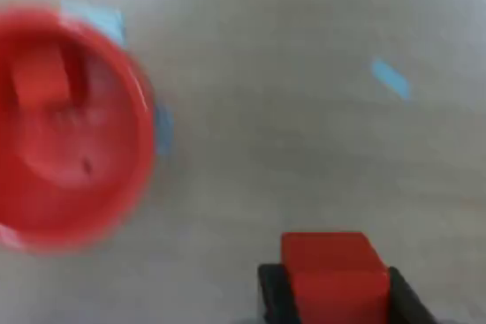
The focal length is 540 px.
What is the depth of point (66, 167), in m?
0.290
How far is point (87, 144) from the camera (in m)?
0.290
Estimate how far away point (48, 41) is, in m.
0.254
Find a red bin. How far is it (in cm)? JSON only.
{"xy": [42, 125], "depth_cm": 28.8}
